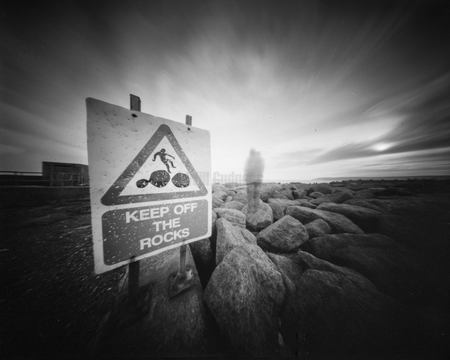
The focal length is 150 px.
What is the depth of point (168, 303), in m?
1.39
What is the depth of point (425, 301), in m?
1.62
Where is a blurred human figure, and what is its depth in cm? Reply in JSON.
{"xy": [254, 177], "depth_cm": 407.5}
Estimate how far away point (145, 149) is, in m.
1.25
